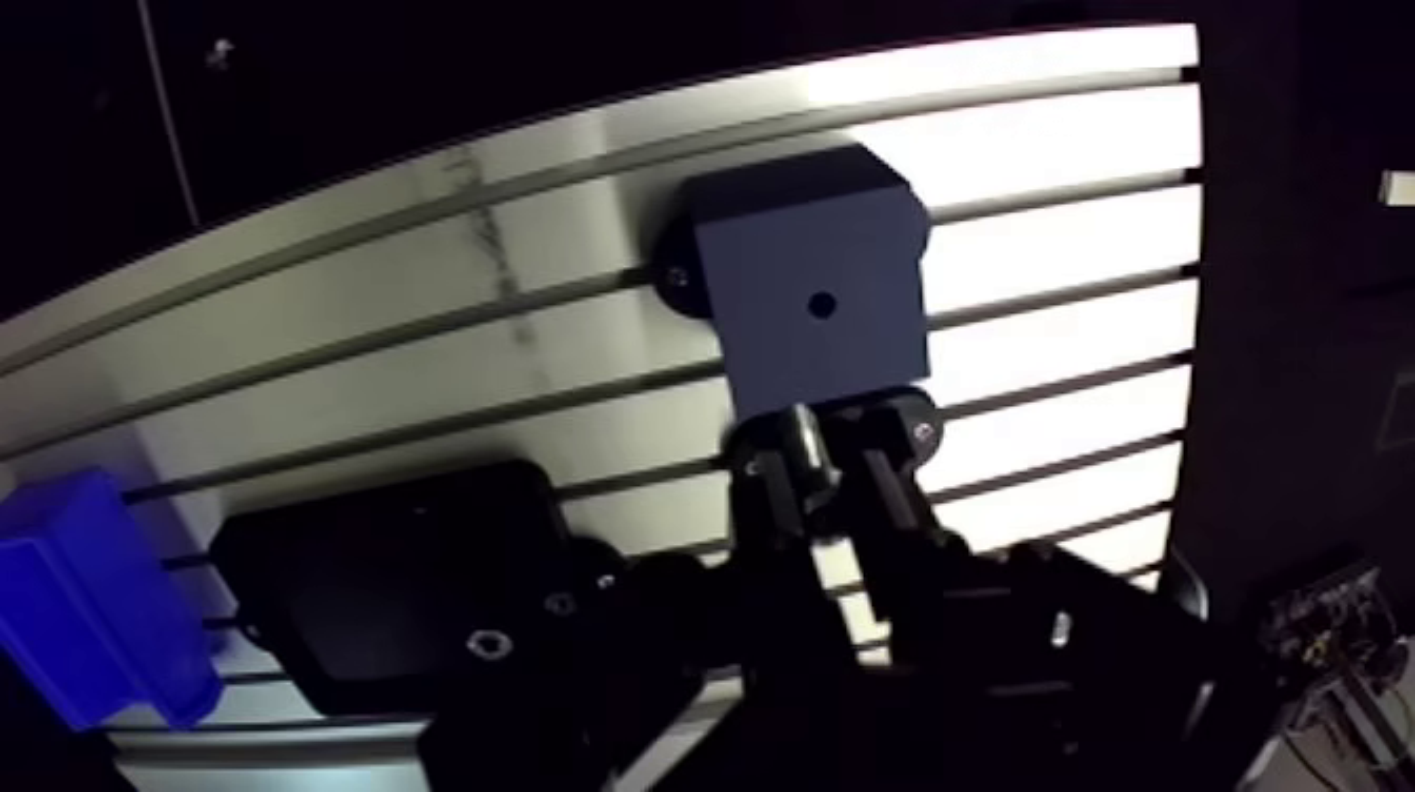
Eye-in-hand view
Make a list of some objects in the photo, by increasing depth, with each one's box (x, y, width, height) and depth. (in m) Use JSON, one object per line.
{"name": "dark gray block", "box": [686, 145, 245, 274], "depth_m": 0.265}
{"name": "blue plastic bin", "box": [0, 470, 221, 261], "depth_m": 0.336}
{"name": "black tray", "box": [211, 461, 372, 253], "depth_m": 0.412}

